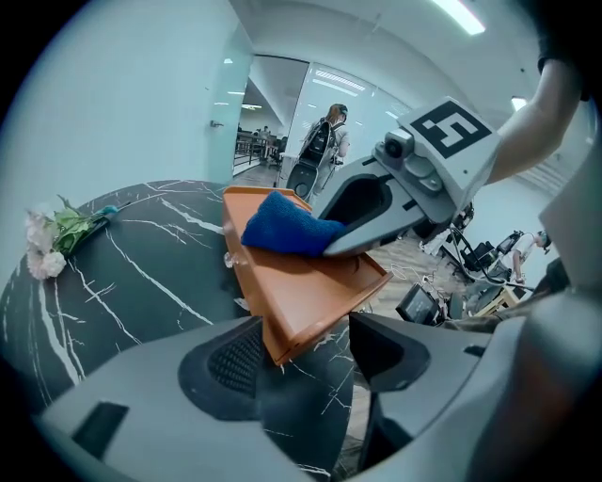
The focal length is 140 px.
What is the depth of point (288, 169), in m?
2.068
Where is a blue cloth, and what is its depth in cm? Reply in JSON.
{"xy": [280, 226], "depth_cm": 11.3}
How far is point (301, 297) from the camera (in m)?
0.103
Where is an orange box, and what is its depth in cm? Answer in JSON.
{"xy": [302, 295], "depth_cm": 10.5}
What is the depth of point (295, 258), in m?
0.136
